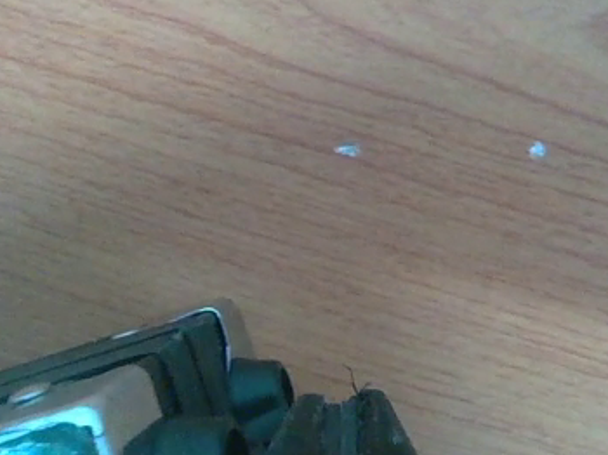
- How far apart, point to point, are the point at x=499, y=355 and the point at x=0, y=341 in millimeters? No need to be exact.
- 101 millimeters
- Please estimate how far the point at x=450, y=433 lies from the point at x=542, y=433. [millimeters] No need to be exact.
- 17 millimeters
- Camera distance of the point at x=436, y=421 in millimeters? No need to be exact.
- 131 millimeters
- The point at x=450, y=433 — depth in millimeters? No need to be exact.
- 130 millimeters
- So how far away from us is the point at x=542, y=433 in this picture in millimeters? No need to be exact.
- 127 millimeters
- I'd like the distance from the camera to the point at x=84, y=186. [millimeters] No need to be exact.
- 138 millimeters
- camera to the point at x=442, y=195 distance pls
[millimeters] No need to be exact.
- 127 millimeters
